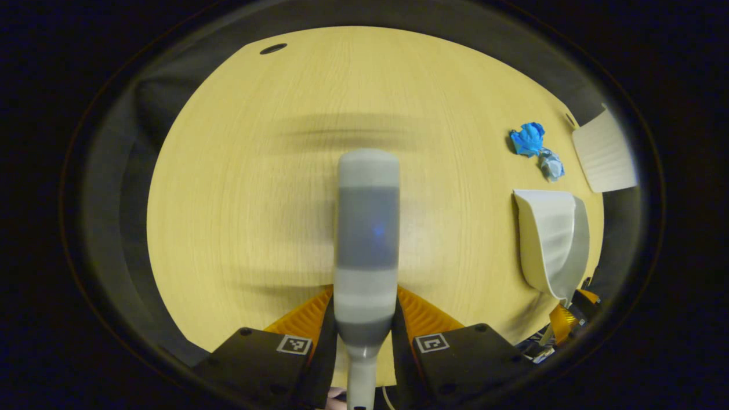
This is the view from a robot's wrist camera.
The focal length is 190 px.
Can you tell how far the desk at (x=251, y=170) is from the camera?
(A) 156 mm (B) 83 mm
(A)

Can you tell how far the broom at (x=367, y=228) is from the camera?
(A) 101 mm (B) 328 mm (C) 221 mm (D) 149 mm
(A)

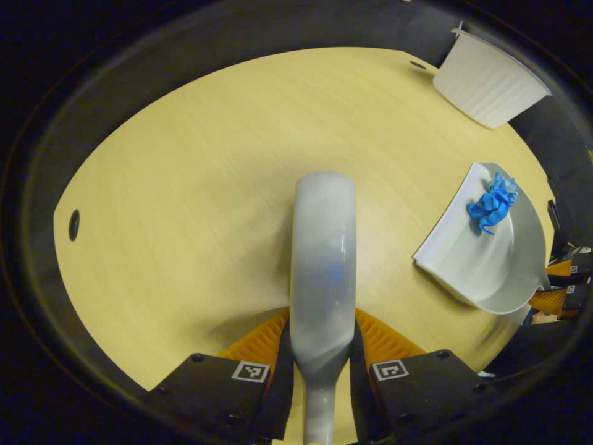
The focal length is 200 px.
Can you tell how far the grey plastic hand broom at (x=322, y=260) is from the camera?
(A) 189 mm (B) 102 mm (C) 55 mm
(B)

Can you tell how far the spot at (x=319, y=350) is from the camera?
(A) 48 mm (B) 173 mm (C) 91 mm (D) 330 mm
(C)

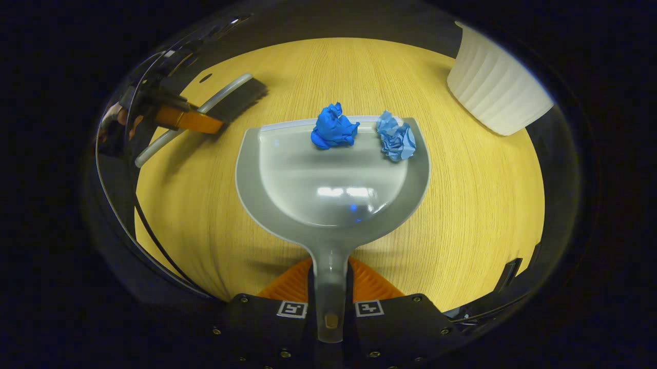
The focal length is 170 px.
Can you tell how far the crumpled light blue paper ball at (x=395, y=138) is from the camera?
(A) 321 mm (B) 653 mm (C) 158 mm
(C)

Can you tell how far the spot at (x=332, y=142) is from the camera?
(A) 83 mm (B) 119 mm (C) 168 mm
(C)

